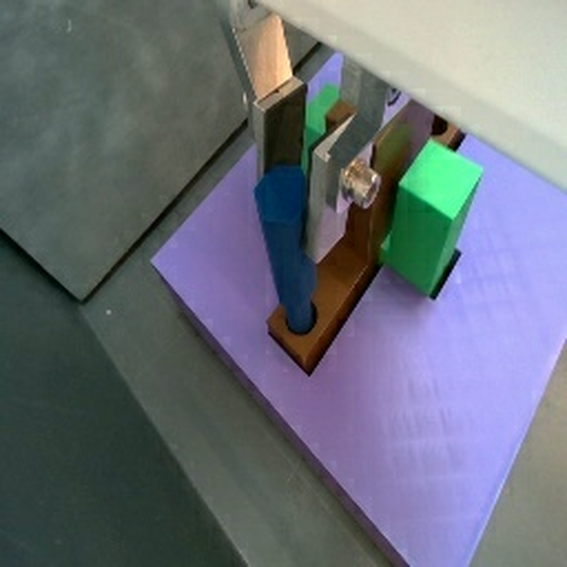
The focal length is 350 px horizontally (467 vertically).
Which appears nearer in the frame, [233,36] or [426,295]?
[233,36]

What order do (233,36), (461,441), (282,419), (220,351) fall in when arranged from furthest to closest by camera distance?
(220,351)
(282,419)
(461,441)
(233,36)

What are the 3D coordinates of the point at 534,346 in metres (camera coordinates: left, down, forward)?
(-0.141, 0.025, 0.187)

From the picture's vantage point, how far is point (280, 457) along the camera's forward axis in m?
0.235

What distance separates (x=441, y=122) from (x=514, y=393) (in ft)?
0.501

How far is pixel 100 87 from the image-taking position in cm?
30.8

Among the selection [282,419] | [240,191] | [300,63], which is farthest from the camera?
[300,63]

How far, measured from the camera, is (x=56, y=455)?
169 millimetres

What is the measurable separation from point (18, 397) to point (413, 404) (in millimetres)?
206

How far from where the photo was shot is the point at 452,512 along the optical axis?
6.41 inches

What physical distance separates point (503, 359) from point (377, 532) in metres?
0.097

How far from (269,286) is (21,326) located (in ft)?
0.537

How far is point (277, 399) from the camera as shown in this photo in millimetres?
197

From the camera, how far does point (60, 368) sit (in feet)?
0.738

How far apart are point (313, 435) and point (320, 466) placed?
0.053ft

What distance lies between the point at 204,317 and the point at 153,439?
0.261ft

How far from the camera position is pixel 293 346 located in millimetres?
199

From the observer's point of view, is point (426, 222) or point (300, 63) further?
point (300, 63)

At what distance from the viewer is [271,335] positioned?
0.698ft

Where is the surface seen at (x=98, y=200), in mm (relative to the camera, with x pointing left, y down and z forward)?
(161, -58, 312)

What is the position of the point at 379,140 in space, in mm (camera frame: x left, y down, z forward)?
(-46, -48, 153)

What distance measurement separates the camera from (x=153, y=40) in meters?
0.326

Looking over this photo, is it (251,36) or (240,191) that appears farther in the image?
(240,191)
